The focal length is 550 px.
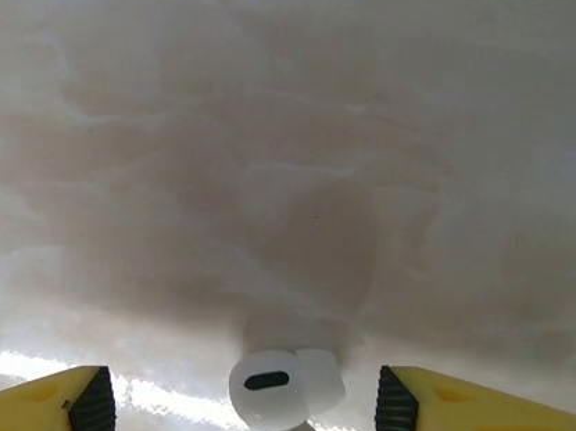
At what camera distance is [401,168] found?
0.107 m

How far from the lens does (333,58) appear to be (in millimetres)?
104

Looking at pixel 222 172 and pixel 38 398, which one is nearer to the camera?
pixel 38 398

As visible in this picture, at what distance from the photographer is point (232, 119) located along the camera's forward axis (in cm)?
10.7

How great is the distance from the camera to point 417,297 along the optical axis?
0.369 ft

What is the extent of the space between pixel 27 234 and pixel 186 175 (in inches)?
1.49

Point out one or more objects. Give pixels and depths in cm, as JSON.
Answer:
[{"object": "white earbud", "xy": [282, 395], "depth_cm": 10.4}]

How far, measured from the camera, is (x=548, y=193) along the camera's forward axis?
10.7 cm

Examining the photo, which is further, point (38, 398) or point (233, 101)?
point (233, 101)

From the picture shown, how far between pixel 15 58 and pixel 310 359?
0.085 metres

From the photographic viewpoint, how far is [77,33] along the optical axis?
0.342 ft

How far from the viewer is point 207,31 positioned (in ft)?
0.339

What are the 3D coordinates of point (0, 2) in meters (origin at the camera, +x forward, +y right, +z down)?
(0.103, -0.058, -0.043)

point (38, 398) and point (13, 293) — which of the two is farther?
point (13, 293)

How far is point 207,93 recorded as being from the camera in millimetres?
106

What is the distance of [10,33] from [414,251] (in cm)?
9.2

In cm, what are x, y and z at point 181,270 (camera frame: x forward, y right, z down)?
(11.3, -2.2, 1.2)
